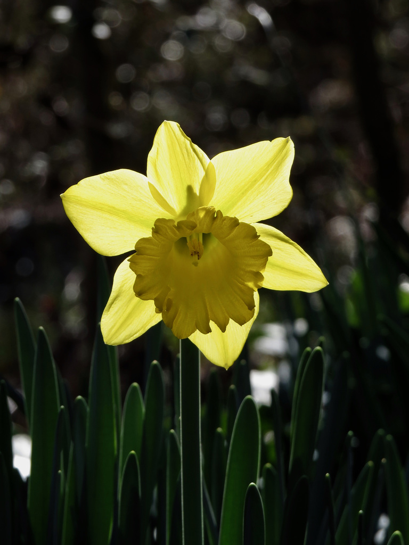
the daffodil petal at (112, 210) measured width: 3.0 cm.
width of the lower petal at (126, 311): 2.1 cm.
camera range to the lower petal at (126, 311): 28.7 cm.
